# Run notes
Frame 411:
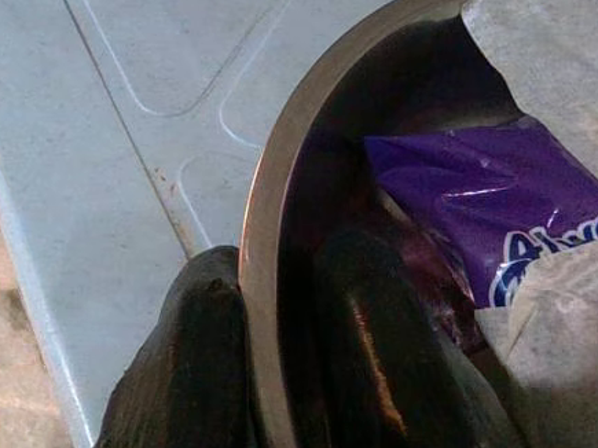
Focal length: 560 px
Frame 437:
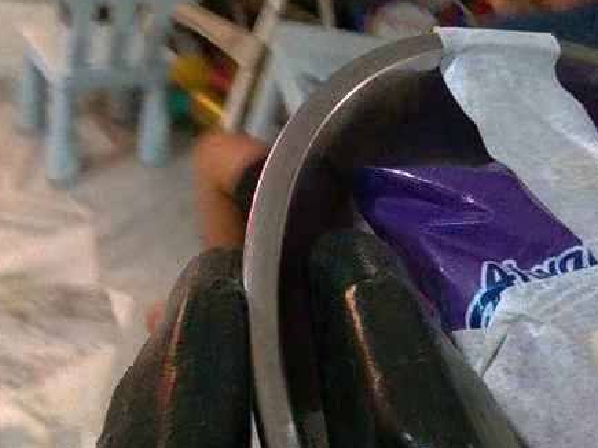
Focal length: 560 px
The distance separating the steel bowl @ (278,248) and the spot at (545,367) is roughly 1.8in.
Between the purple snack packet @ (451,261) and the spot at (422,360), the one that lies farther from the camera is the purple snack packet @ (451,261).
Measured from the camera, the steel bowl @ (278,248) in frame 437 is 3.5in away.
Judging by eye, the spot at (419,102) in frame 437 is 5.3in from the camera.
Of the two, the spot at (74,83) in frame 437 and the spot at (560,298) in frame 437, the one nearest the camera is the spot at (560,298) in frame 437.
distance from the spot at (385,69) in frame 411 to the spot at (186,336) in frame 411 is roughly 3.3in
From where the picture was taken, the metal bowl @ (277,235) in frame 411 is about 3.8in away.
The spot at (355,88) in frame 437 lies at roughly 4.8in from the camera.
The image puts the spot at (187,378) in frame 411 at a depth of 2.5in.
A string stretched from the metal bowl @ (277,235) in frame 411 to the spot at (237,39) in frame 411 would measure 2.9in.
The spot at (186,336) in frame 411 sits 2.7in from the camera.
